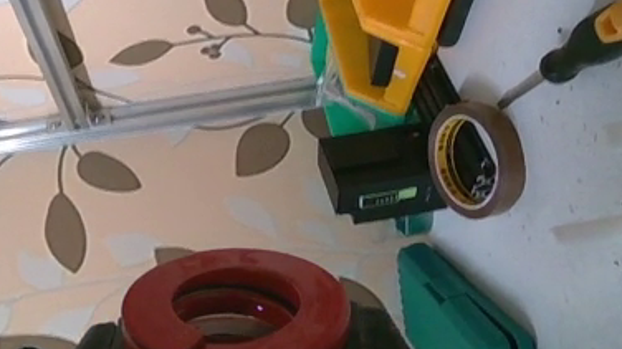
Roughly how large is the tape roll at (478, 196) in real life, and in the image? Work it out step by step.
Physical size ≈ 9.3 cm
Edge pixels: (464, 104), (489, 215)
Size in pixels = √((489 − 464)² + (215 − 104)²) = 114 px
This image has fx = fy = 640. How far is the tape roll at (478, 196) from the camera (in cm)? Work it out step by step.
Distance from the camera = focal length × physical size / size in pixels = 640 × 9.3 / 114 = 52.2 cm
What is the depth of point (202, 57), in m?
0.825
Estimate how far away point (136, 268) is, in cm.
80.2
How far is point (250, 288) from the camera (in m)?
0.100
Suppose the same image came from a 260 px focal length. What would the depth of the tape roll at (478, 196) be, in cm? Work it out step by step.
Distance from the camera = focal length × physical size / size in pixels = 260 × 9.3 / 114 = 21.2 cm
